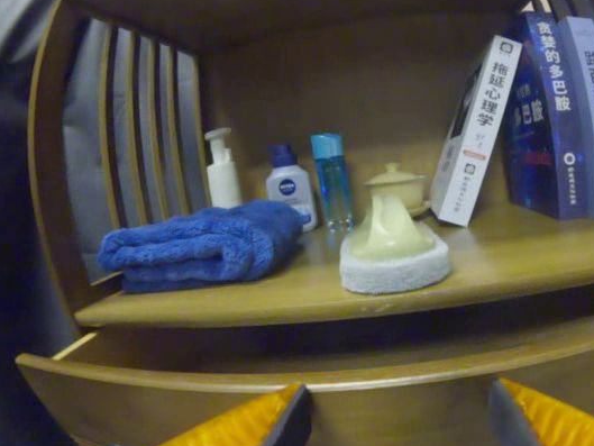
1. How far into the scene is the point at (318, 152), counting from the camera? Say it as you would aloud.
Four hundred seventy-five millimetres.
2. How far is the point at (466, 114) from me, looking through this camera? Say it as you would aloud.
Three hundred seventy-one millimetres.
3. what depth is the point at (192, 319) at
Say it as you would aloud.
Two hundred forty-nine millimetres.
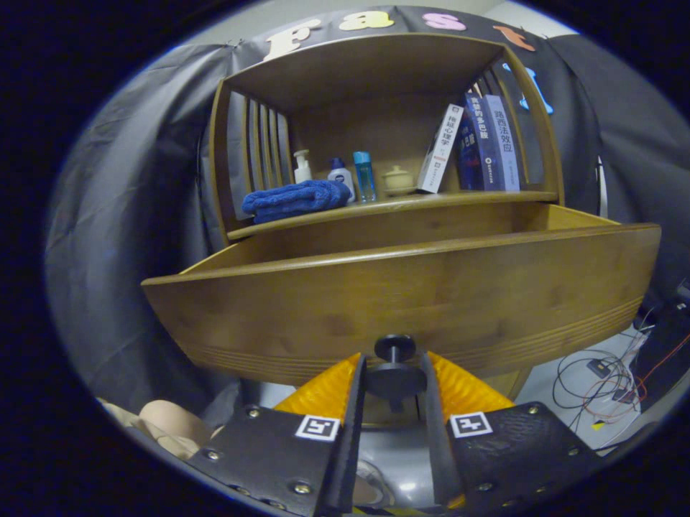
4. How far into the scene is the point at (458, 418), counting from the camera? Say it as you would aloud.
Fifty-six millimetres.
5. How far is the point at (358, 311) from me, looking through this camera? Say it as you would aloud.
One hundred forty-one millimetres.
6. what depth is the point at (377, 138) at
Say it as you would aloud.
Five hundred eighty-six millimetres.
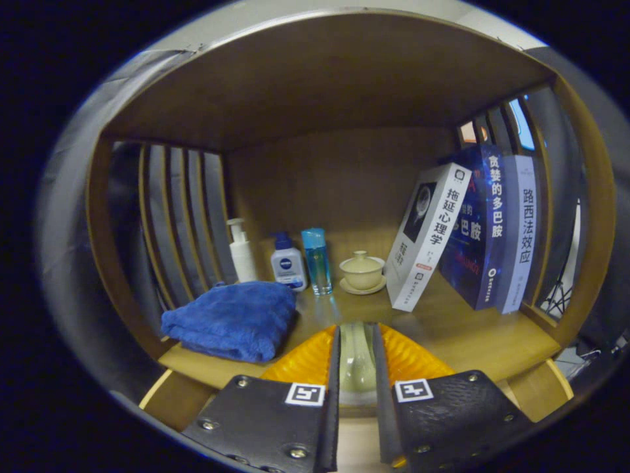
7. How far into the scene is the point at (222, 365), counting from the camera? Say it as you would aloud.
Two hundred fourteen millimetres.
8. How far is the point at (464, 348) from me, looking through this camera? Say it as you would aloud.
One hundred sixty-nine millimetres.
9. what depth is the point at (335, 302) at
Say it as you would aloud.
Three hundred fifty-seven millimetres.
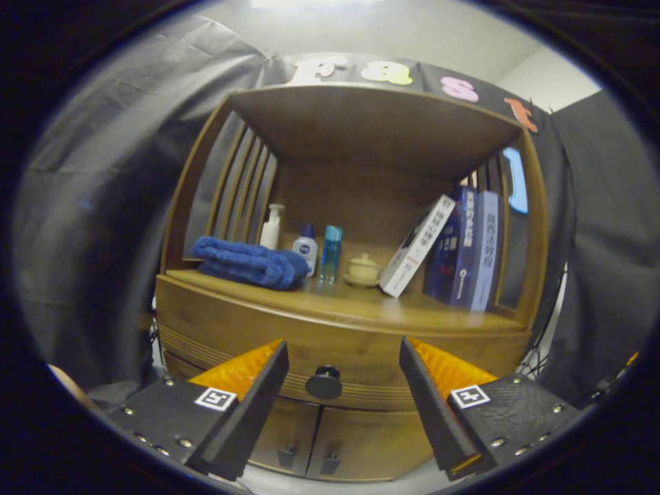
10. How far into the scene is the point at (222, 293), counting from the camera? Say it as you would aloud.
Two hundred sixty-one millimetres.
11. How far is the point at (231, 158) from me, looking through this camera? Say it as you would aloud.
Three hundred ninety-one millimetres.
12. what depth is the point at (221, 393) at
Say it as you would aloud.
Sixty-six millimetres.
